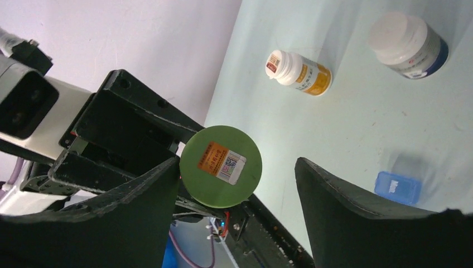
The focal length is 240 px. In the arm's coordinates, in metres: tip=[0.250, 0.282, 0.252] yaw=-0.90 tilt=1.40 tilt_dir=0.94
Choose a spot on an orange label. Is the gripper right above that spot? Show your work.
Orange label: pixel (212, 159)
Going straight down, the gripper lands at: (237, 162)
Gap right in the image ≈ 0.000 m
Gap up in the image ≈ 0.000 m
Image right, in the arm's axes = (cos(yaw), sin(yaw)) = (cos(-0.90), sin(-0.90)) = (0.622, -0.783)
Image up, in the arm's axes = (-sin(yaw), cos(yaw)) = (0.783, 0.622)
Move = gap right × image right + gap up × image up = 0.000 × (0.622, -0.783) + 0.000 × (0.783, 0.622) = (0.000, 0.000) m
New position = tip + move = (0.250, 0.282) + (0.000, 0.000) = (0.250, 0.282) m
Distance to move = √(0.000² + 0.000²) = 0.000 m
Lined up (within 0.02 m)? 0.000 < 0.02, so yes
